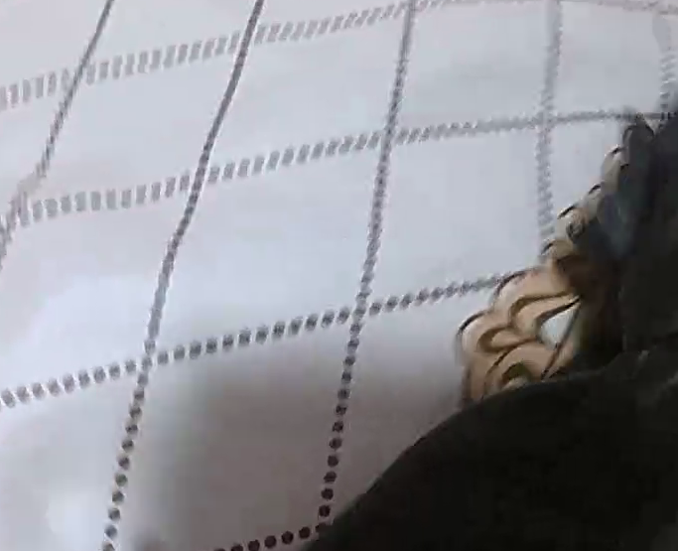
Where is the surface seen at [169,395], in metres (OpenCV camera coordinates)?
(-0.056, 0.039, 0.195)

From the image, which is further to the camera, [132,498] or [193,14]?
[193,14]

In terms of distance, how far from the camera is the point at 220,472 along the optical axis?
18.8 centimetres

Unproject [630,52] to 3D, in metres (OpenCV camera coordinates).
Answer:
(0.148, -0.121, 0.277)

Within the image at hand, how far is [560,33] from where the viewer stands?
0.905 feet

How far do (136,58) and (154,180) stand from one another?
0.207 ft

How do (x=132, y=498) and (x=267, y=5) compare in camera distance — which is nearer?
(x=132, y=498)

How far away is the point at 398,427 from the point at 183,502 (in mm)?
76

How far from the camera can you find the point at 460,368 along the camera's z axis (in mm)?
209

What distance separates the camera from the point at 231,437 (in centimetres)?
19.2

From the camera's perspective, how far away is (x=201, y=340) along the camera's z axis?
0.666 ft

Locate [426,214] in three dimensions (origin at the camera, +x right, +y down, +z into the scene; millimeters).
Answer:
(33, -23, 230)

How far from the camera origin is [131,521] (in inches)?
7.04

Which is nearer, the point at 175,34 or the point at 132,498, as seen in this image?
the point at 132,498

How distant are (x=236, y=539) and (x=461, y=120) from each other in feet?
0.602

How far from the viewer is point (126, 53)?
0.795 feet

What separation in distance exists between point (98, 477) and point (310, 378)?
78 mm

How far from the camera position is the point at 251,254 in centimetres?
21.7

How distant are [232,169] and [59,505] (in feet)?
0.447

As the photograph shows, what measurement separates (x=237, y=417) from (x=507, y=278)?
111mm

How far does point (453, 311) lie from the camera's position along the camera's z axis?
21.7 cm
